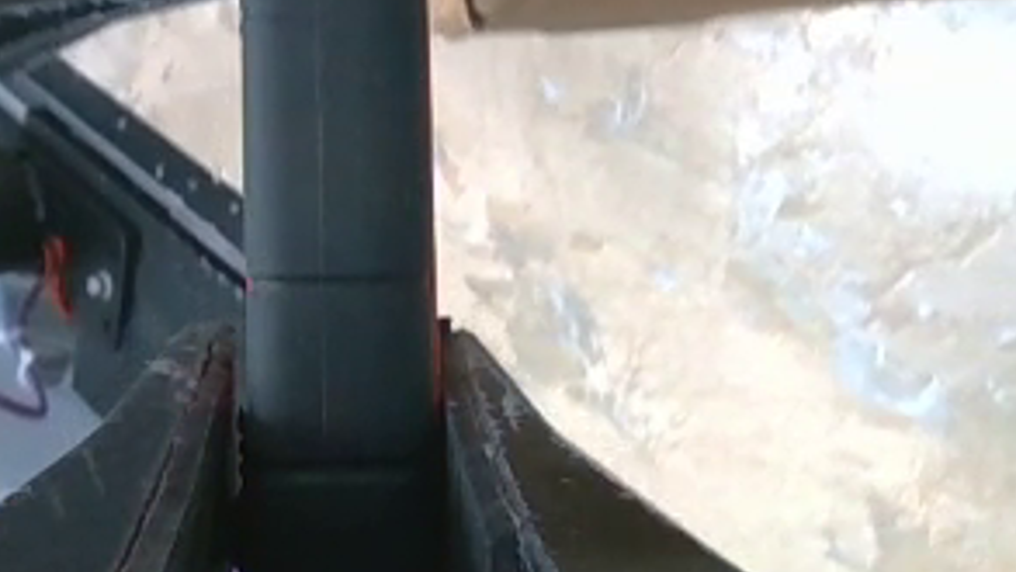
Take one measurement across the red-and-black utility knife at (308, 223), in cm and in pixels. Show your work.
Physical span: about 1.6 cm
Edges: (243, 225), (430, 221)
Span in the image = sqrt((430 - 243)^2 + (225 - 221)^2) = 187 px
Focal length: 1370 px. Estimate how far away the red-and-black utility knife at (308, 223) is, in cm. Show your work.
Distance from the camera = focal length * physical span / span in the image = 1370 * 1.6 / 187 = 11.7 cm
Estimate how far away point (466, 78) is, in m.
0.47
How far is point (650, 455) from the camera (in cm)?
42.6
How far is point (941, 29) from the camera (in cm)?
33.0
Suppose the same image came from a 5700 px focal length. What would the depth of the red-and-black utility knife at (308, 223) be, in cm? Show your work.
Distance from the camera = focal length * physical span / span in the image = 5700 * 1.6 / 187 = 48.8 cm
